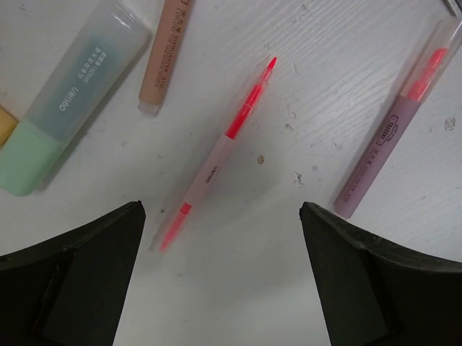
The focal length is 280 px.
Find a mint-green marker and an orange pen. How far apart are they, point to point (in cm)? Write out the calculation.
Mint-green marker: at (66, 108), depth ≈ 13.5 cm
Orange pen: at (167, 58), depth ≈ 13.3 cm
Difference across the image ≈ 5.5 cm
Depth difference = 13.5 - 13.3 = 0.2 cm
Straight-line distance = sqrt(difference across the image^2 + depth difference^2) = sqrt(5.5^2 + 0.2^2) = 5.5 cm
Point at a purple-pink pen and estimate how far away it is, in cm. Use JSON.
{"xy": [396, 122], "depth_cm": 14.8}
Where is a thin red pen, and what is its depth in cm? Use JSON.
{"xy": [224, 148], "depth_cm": 16.0}
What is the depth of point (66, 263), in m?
0.08
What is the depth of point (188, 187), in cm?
17.3
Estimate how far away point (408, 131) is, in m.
0.16
